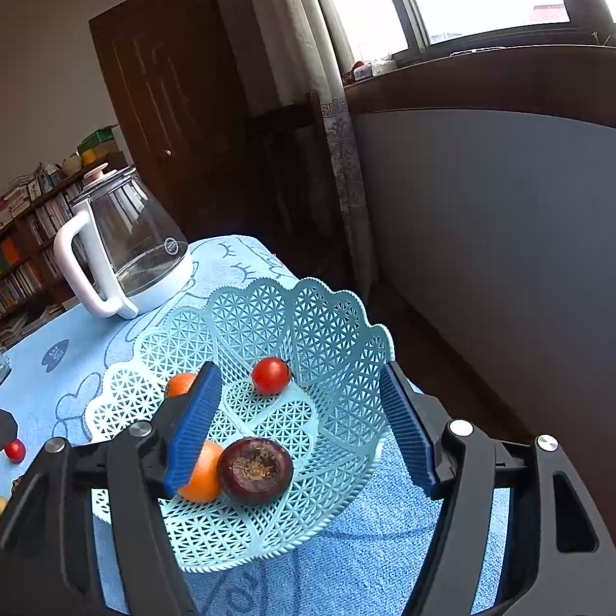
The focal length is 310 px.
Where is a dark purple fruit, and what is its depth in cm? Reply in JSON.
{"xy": [254, 467], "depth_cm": 14.6}
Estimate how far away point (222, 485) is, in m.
0.14
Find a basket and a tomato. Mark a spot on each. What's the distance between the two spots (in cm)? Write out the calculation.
Basket: at (330, 422), depth ≈ 18.2 cm
Tomato: at (271, 374), depth ≈ 21.3 cm
Difference in the image plane ≈ 4.6 cm
Depth difference = 21.3 − 18.2 = 3.1 cm
Distance = √(difference in the image plane² + depth difference²) = √(4.6² + 3.1²) = 5.5 cm
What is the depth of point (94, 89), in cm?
132.3
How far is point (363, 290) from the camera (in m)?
1.26
